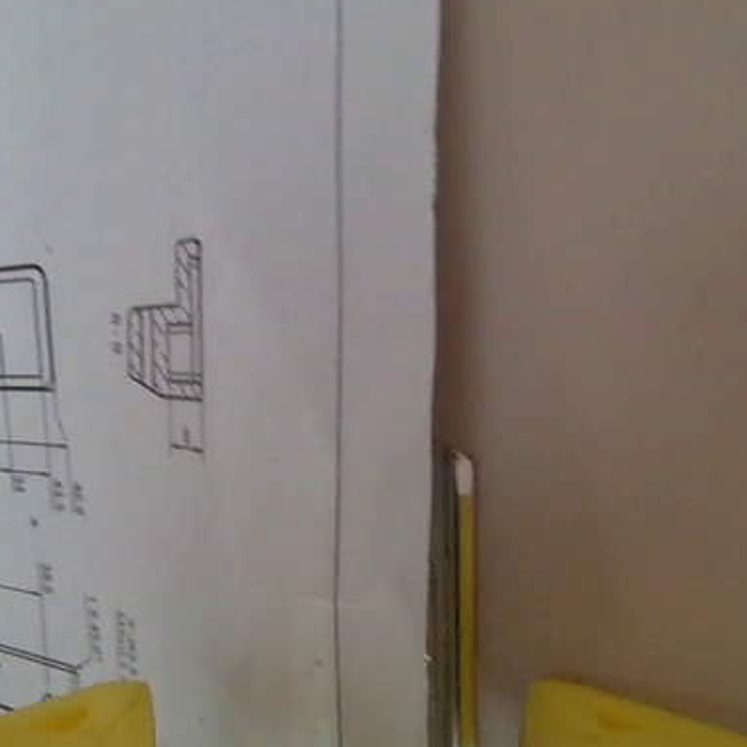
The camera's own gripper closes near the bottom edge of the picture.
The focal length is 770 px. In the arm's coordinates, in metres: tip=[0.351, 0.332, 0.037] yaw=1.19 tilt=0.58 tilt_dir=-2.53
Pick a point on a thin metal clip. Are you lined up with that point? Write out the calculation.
Thin metal clip: at (450, 671)
Going straight down, the gripper lands at: (382, 677)
Gap right in the picture ≈ 0.010 m
Gap up in the picture ≈ 0.003 m
Picture right, in the arm's axes = (cos(yaw), sin(yaw)) = (cos(1.19), sin(1.19)) = (0.372, 0.928)
Picture up, in the arm's axes = (-sin(yaw), cos(yaw)) = (-0.928, 0.372)
Move = gap right × picture right + gap up × picture up = 0.010 × (0.372, 0.928) + 0.003 × (-0.928, 0.372) = (0.001, 0.010) m
Goal = tip + move = (0.351, 0.332) + (0.001, 0.010) = (0.352, 0.342) m
Distance to move = √(0.001² + 0.010²) = 0.010 m
Lined up (within 0.02 m)? 0.010 < 0.02, so yes
